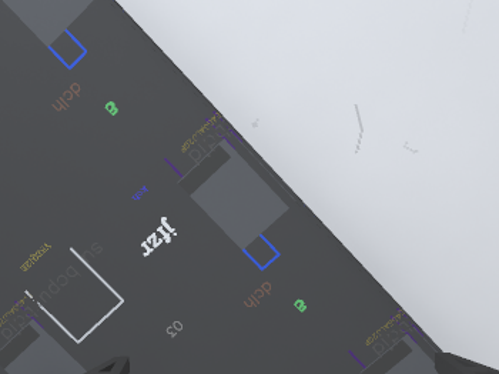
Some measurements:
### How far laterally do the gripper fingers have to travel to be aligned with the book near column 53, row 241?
Left 2.5 inches

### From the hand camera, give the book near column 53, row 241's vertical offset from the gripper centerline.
Up 1.1 inches

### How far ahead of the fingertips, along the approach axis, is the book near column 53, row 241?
0.8 inches

